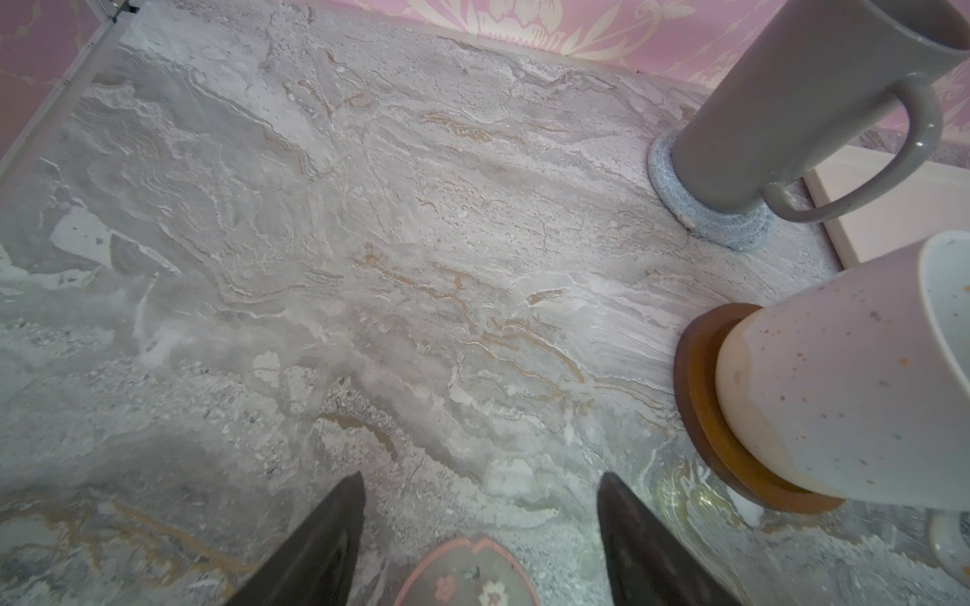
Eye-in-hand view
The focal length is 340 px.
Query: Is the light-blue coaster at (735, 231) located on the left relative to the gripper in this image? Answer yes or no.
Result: No.
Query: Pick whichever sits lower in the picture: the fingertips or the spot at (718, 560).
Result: The spot at (718, 560).
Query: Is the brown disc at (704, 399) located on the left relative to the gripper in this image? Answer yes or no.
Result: No.
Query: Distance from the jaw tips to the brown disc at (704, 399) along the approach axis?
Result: 7.9 centimeters.
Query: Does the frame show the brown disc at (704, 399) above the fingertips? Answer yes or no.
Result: Yes.
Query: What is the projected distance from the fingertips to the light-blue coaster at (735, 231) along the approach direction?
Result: 17.7 centimeters.
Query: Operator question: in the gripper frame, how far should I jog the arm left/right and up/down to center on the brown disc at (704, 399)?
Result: 12.2 centimeters to the right and 4.1 centimeters down.
